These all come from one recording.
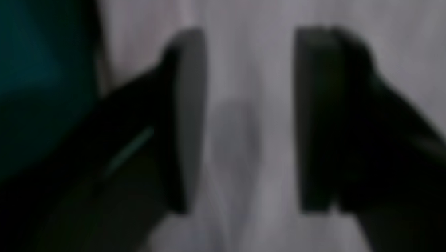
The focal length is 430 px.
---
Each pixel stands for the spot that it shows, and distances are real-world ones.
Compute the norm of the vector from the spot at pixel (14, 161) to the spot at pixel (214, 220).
Roughly 65 millimetres
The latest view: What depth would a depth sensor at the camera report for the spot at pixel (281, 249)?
Roughly 155 millimetres
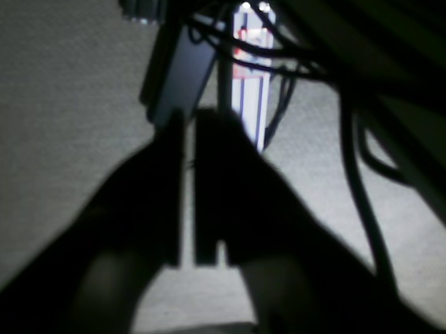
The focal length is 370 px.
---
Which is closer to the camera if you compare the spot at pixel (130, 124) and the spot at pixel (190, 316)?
The spot at pixel (130, 124)
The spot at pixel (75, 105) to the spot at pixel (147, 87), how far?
Roughly 138 millimetres
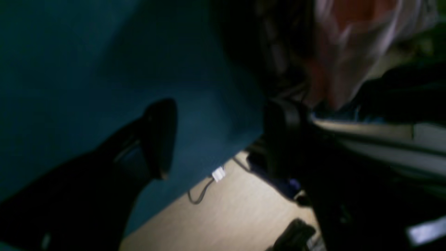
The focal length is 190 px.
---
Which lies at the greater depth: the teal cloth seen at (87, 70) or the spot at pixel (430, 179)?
The spot at pixel (430, 179)
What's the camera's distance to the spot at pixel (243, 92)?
Roughly 151 millimetres
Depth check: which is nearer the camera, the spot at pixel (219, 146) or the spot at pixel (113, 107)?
The spot at pixel (113, 107)
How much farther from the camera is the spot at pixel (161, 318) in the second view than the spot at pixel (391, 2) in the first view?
987 millimetres
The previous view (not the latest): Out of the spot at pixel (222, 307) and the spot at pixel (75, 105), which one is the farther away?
The spot at pixel (222, 307)
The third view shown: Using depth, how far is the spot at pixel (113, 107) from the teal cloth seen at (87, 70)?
Roughly 23 millimetres
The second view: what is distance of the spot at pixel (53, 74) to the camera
Roughly 610 millimetres
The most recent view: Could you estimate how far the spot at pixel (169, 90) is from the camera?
Roughly 123 millimetres
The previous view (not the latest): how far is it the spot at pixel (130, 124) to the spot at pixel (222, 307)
Roughly 685 millimetres
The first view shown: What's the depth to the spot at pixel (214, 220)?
Roughly 150 millimetres
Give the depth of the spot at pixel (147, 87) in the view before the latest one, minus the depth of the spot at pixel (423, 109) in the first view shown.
491 millimetres
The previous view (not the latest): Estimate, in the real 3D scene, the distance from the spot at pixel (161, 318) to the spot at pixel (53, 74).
Roughly 816 millimetres
